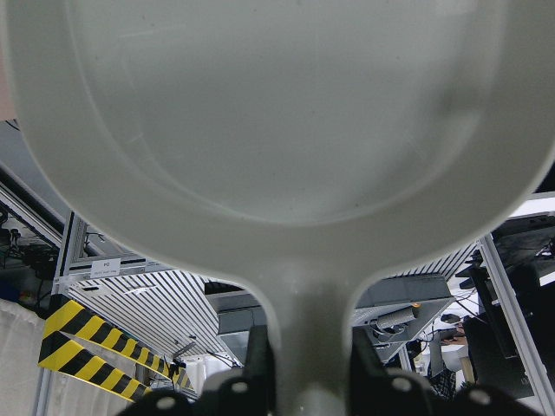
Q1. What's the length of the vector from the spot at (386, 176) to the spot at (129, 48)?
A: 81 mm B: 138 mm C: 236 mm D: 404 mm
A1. B

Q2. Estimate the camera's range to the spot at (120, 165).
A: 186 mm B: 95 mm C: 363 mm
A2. A

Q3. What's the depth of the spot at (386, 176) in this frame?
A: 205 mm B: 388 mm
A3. A

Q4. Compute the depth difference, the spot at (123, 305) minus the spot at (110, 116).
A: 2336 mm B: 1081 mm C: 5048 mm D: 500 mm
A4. B

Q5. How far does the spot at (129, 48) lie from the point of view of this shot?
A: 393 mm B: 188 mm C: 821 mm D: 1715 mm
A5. B

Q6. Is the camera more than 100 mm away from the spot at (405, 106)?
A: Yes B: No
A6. A

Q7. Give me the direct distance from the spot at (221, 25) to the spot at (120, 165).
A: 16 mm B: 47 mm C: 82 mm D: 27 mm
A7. C

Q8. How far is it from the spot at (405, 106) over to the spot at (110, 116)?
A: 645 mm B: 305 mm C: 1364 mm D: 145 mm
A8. D

